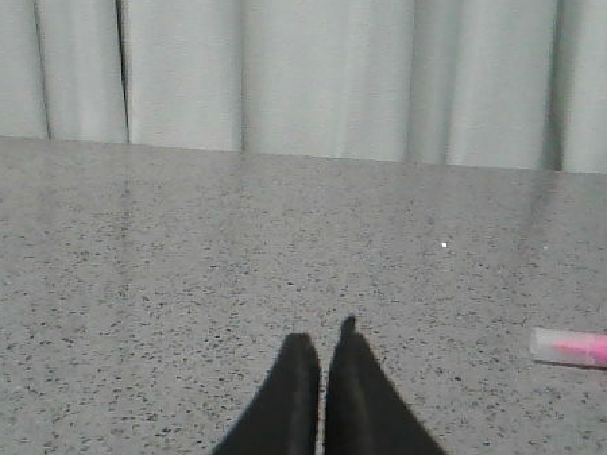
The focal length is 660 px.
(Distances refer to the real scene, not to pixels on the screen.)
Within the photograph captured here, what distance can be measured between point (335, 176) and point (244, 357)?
29.0 cm

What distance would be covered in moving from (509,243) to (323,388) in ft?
0.93

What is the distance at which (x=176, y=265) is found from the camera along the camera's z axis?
39.4cm

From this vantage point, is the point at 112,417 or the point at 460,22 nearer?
the point at 112,417

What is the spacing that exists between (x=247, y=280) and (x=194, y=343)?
7.1 cm

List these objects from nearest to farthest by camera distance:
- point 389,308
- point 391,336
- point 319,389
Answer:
point 319,389 → point 391,336 → point 389,308

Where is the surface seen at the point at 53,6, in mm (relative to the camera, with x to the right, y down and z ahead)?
(-218, -194, 584)

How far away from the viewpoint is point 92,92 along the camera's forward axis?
0.61m

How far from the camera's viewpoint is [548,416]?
0.28 m

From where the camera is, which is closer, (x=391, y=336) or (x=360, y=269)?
(x=391, y=336)

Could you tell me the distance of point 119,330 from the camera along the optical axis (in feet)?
1.07

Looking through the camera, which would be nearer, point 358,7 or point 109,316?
point 109,316

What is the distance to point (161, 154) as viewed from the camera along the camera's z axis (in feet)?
1.97

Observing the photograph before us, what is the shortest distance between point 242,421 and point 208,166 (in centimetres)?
50.2

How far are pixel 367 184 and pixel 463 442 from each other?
31.6cm

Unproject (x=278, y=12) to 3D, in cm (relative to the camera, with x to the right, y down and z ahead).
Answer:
(-2.3, -19.9, 60.9)

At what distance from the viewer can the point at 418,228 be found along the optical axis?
0.47 metres

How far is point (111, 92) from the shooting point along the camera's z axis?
1.991ft

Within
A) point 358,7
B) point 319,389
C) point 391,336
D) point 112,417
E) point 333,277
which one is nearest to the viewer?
point 319,389

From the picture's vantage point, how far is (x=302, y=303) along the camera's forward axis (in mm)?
361

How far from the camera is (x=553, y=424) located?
0.28 meters

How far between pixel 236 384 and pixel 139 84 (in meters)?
0.39

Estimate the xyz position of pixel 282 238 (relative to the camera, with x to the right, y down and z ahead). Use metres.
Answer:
(-0.014, 0.007, 0.441)
